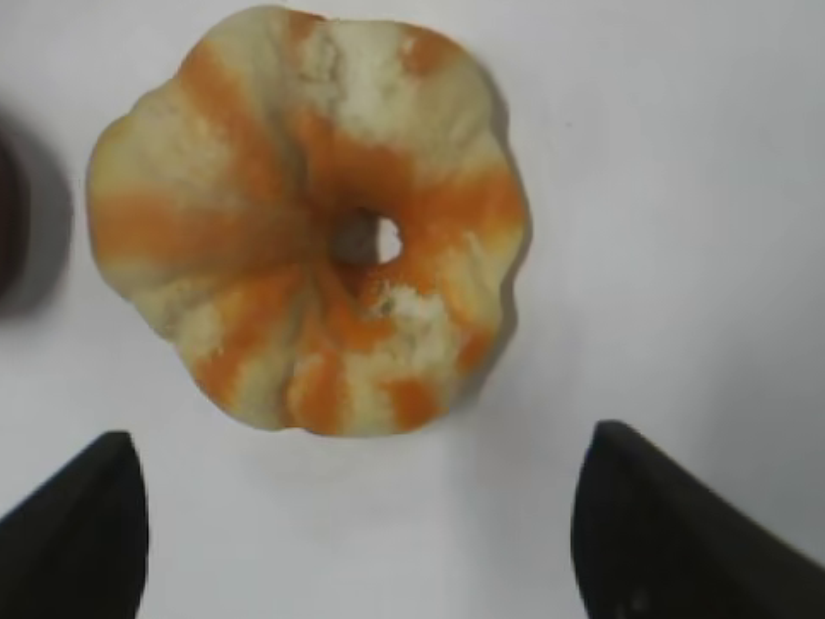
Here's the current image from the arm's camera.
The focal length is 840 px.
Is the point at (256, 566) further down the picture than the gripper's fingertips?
yes
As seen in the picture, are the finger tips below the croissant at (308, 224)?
yes
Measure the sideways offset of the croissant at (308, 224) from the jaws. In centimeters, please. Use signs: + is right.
-1.1
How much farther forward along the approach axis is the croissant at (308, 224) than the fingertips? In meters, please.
0.084
